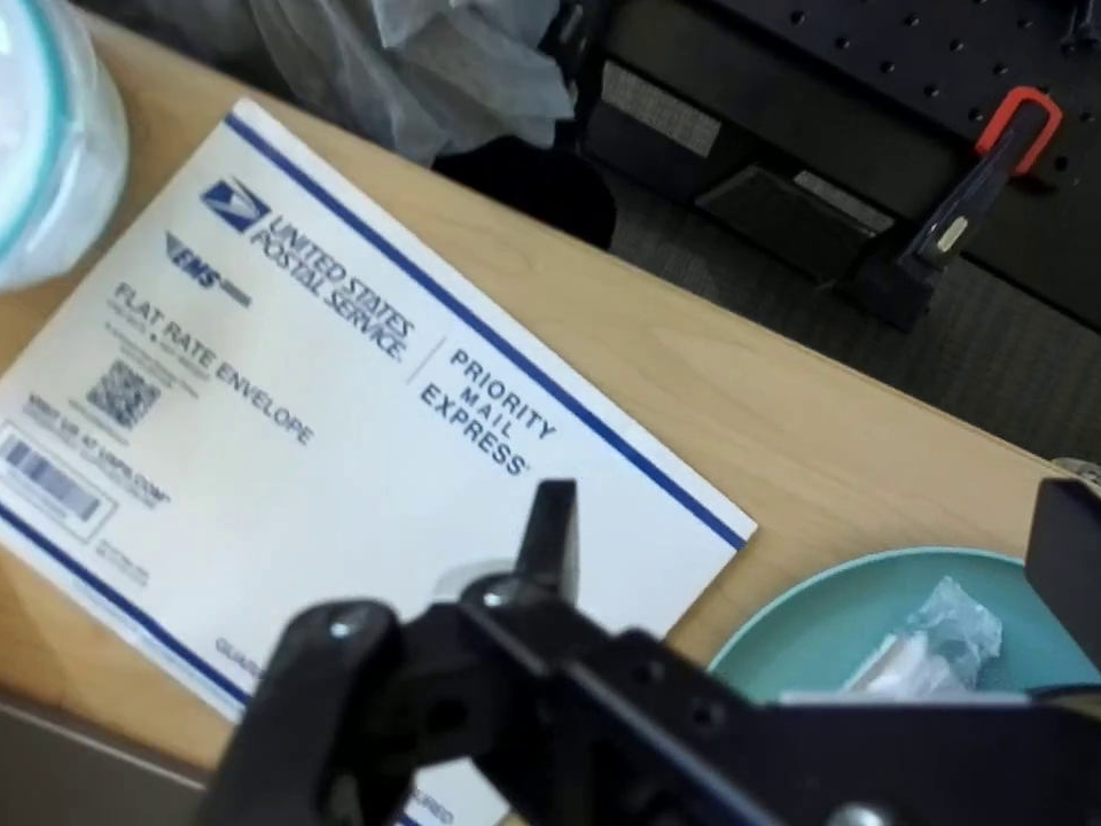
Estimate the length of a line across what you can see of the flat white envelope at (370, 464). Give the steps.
Actual span ≈ 23.4 cm
Edge pixels: (185, 685), (501, 308)
Span in the image = √((501 − 185)² + (685 − 308)²) = 492 px
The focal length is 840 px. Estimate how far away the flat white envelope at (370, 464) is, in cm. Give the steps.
Depth = focal length × actual span ÷ span in the image = 840 × 23.4 ÷ 492 = 40.0 cm
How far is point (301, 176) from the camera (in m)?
0.387
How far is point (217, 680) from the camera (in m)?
0.400
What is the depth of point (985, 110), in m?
0.419
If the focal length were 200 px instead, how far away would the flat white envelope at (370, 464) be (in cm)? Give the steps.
Depth = focal length × actual span ÷ span in the image = 200 × 23.4 ÷ 492 = 9.5 cm
